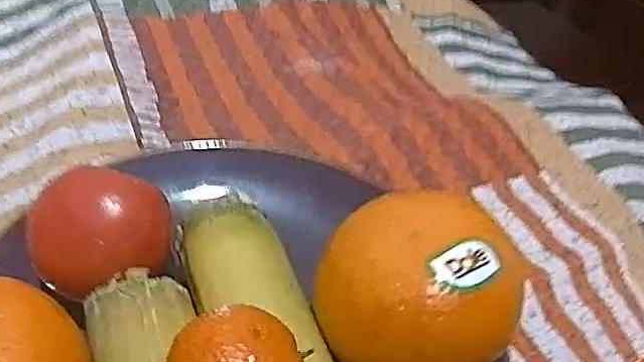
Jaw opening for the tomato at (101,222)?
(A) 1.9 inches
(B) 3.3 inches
A
